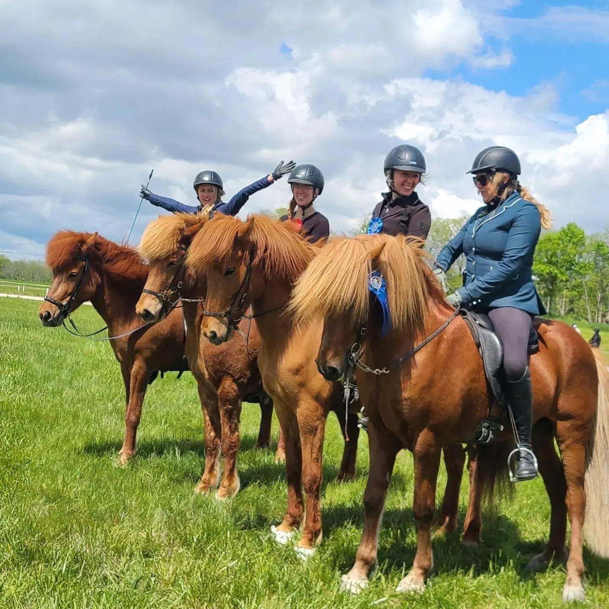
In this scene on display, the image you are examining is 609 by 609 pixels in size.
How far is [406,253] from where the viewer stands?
4.04 meters

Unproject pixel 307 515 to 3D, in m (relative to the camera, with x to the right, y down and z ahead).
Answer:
(0.03, 1.81, 4.88)

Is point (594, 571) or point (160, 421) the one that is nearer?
point (594, 571)

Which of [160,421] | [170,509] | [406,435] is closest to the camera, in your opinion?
[406,435]

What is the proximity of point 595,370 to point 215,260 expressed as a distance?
341cm

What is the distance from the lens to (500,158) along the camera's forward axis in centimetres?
454

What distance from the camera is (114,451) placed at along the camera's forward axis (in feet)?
24.5

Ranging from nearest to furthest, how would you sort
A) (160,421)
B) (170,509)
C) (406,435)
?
(406,435)
(170,509)
(160,421)

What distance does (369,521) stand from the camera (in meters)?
4.37

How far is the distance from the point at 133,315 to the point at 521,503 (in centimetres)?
526

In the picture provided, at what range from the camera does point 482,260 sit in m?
4.61

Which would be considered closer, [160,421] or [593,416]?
[593,416]

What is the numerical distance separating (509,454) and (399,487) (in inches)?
98.9

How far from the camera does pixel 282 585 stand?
157 inches

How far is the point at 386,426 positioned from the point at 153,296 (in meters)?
2.92

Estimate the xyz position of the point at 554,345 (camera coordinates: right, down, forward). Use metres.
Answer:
(2.11, 0.35, 4.79)

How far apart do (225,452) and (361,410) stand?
171 cm

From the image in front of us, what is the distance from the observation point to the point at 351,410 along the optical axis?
5738 millimetres

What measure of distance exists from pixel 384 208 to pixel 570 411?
251 cm

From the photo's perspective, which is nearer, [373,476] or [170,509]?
[373,476]

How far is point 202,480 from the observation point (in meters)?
6.34

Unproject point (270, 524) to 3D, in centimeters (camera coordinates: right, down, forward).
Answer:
(-33, 213, 550)

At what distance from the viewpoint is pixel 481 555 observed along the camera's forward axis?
516cm
